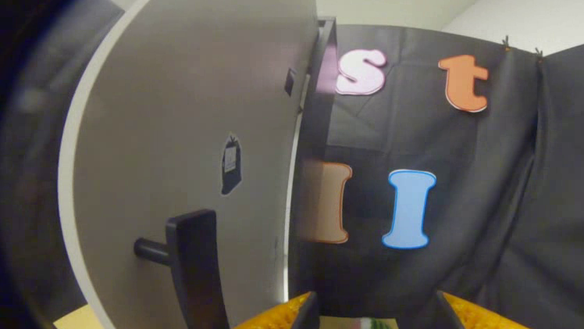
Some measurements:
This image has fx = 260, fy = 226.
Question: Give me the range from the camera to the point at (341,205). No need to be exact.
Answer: 84 cm

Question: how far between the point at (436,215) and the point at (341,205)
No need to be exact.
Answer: 33 cm

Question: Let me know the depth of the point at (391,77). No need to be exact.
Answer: 79 cm

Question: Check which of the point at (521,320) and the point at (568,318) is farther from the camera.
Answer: The point at (521,320)

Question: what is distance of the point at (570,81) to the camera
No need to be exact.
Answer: 43 cm

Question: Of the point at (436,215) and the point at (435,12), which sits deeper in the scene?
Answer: The point at (435,12)

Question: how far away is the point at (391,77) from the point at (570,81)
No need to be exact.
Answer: 66 cm

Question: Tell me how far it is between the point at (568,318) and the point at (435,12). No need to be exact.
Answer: 232 cm

